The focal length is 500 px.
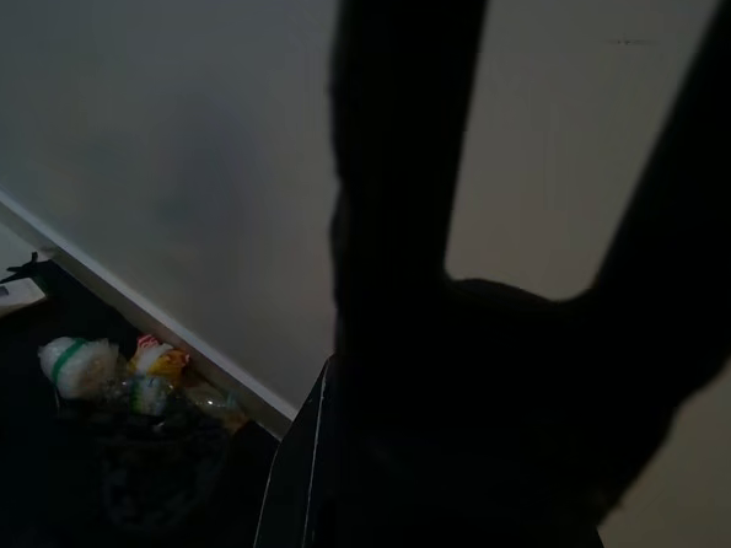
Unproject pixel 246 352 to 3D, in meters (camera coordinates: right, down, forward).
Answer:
(-0.156, 0.101, 0.648)

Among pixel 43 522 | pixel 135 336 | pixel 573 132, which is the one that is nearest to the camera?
pixel 573 132

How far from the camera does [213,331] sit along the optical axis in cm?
66.9

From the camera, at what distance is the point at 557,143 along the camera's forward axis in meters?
0.268

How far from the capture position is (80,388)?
68.0 centimetres

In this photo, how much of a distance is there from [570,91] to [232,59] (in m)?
0.244

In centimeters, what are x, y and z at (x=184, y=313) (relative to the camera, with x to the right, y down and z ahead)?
(-25.3, 5.6, 69.1)

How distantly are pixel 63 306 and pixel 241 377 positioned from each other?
1.202 feet

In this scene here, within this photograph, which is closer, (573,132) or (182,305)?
(573,132)

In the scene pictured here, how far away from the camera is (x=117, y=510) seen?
606mm

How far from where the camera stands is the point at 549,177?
28.0 centimetres

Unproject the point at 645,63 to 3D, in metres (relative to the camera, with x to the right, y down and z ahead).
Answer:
(0.128, -0.096, 0.225)

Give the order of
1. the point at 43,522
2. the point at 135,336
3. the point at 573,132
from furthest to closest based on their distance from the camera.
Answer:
the point at 135,336 > the point at 43,522 > the point at 573,132

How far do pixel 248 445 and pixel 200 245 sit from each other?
31.0 centimetres

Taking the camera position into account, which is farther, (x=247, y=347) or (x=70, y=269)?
(x=70, y=269)

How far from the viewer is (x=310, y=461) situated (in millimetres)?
68

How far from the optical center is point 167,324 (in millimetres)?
729

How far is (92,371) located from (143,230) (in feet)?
0.748

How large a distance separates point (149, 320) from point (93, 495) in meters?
0.245

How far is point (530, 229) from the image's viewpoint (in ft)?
0.958

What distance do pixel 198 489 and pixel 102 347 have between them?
250mm

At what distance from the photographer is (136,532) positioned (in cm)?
59.6

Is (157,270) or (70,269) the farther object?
(70,269)
